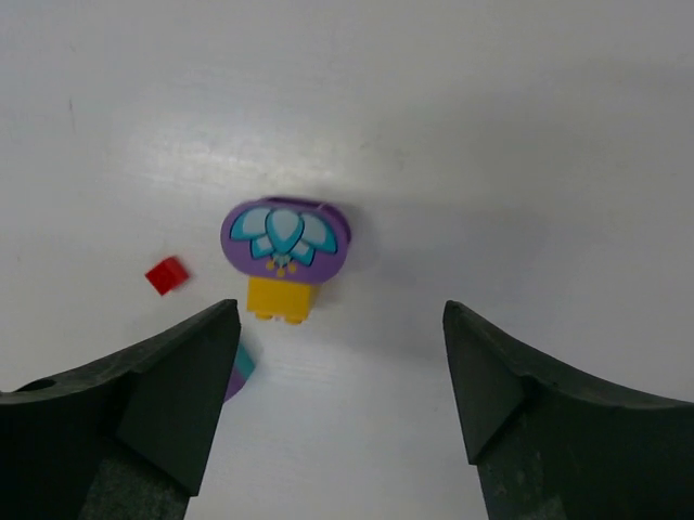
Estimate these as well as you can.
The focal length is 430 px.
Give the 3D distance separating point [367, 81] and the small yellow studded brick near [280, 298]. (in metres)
~0.120 m

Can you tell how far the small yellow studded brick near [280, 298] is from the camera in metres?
~0.214 m

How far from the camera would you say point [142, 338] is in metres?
~0.257 m

